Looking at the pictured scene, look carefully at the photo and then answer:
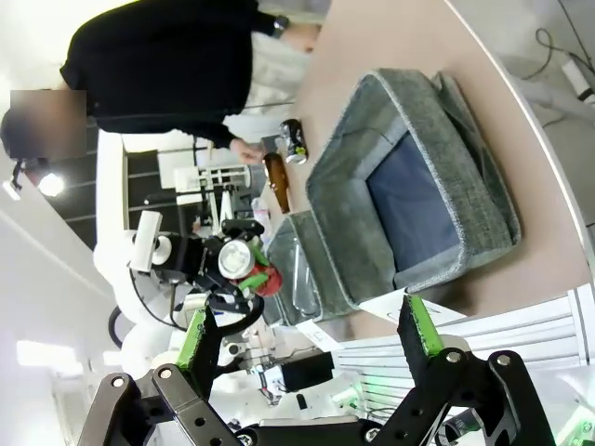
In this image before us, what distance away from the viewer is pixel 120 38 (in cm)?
63.3

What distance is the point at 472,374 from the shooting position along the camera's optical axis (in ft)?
0.295

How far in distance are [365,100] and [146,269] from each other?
35.3 cm

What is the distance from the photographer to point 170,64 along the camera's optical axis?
2.378 feet

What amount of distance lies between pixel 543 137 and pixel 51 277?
3.620m

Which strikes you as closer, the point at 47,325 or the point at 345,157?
the point at 345,157

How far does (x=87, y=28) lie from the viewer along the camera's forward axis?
60.1 cm

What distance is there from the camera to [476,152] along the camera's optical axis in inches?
12.30

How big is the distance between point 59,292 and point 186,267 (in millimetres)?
3272

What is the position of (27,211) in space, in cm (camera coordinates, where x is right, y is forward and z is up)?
(-245.6, 230.5, 16.3)

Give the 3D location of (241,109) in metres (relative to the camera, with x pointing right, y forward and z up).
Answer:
(-0.177, 0.932, 0.351)

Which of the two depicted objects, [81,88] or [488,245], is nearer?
[488,245]

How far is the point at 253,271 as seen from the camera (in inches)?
17.79

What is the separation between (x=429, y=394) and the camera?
79mm

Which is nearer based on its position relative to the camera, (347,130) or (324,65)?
(347,130)

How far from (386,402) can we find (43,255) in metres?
3.182

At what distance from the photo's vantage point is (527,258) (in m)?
0.280

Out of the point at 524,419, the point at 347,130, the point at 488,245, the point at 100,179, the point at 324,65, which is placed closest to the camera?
the point at 524,419

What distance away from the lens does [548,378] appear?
0.345 metres

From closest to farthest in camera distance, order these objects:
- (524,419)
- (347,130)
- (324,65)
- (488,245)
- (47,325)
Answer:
(524,419), (488,245), (347,130), (324,65), (47,325)

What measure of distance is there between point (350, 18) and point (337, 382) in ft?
3.421

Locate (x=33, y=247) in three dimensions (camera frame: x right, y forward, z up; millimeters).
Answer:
(-2416, 2346, -162)

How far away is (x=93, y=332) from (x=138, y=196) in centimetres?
279.8
